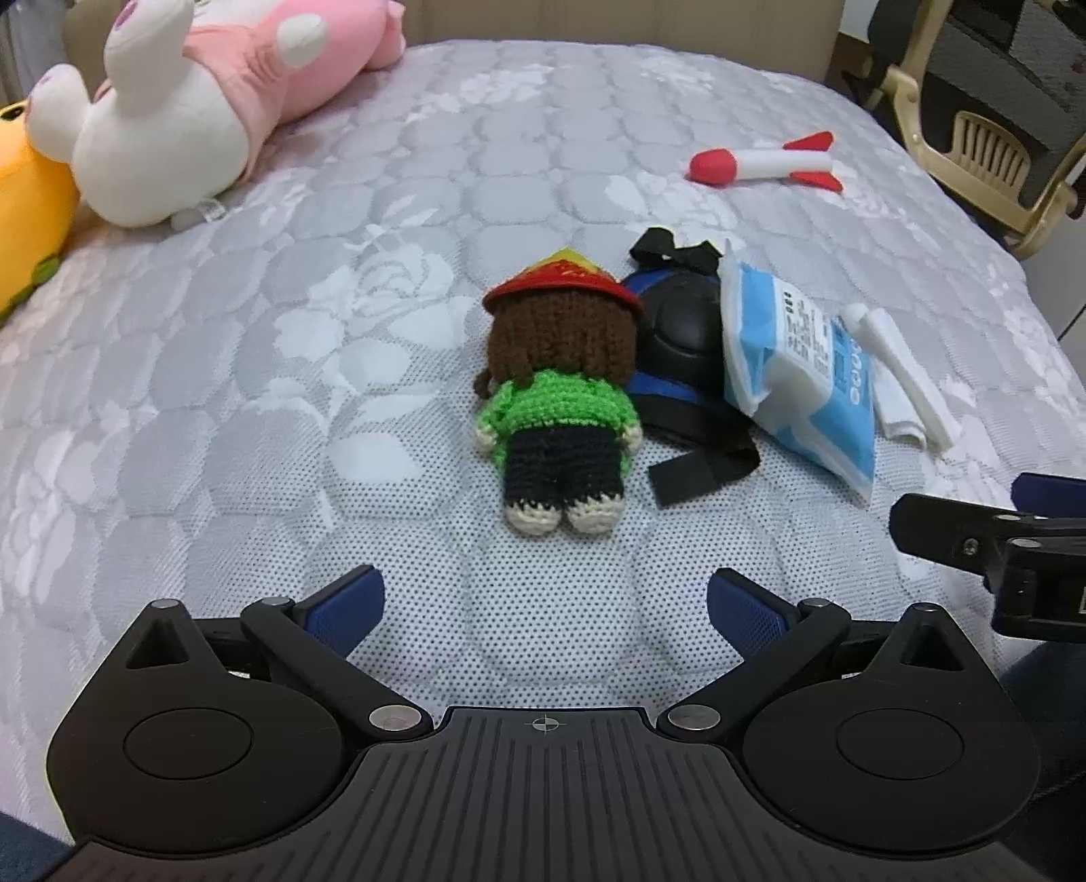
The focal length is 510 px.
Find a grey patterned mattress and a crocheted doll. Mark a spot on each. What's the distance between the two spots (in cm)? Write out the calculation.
Grey patterned mattress: pixel (235, 408), depth ≈ 23.7 cm
Crocheted doll: pixel (560, 427), depth ≈ 20.4 cm
Difference across the image ≈ 17.3 cm
Depth difference = 23.7 − 20.4 = 3.3 cm
Total distance = √(difference across the image² + depth difference²) = √(17.3² + 3.3²) = 17.6 cm
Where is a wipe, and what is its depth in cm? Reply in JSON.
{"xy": [797, 372], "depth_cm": 19.7}
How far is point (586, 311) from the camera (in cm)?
21.4
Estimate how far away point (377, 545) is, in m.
0.206
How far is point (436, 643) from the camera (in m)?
0.188
